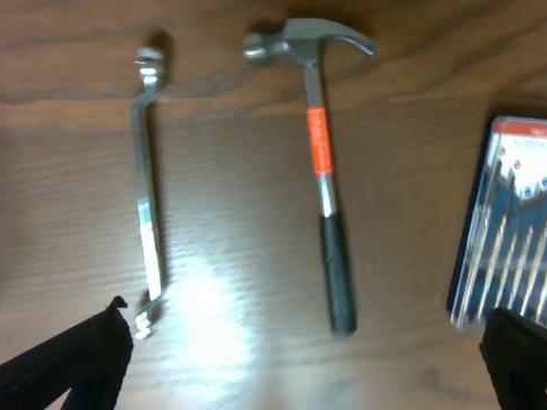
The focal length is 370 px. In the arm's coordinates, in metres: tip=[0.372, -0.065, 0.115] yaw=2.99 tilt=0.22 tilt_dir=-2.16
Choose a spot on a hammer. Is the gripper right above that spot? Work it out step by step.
Hammer: at (298, 43)
Going straight down, the gripper lands at: (283, 212)
Gap right in the picture ≈ 0.007 m
Gap up in the picture ≈ 0.092 m
Picture right, in the arm's axes = (cos(yaw), sin(yaw)) = (cos(2.99), sin(2.99)) = (-0.989, 0.151)
Picture up, in the arm's axes = (-sin(yaw), cos(yaw)) = (-0.151, -0.989)
Move = gap right × picture right + gap up × picture up = 0.007 × (-0.989, 0.151) + 0.092 × (-0.151, -0.989) = (-0.021, -0.090) m
Goal = tip + move = (0.372, -0.065) + (-0.021, -0.090) = (0.351, -0.155) m
Length of the move = √((-0.021)² + (-0.090)²) = 0.092 m
Lined up (within 0.02 m)? 0.092 ≥ 0.02, so no
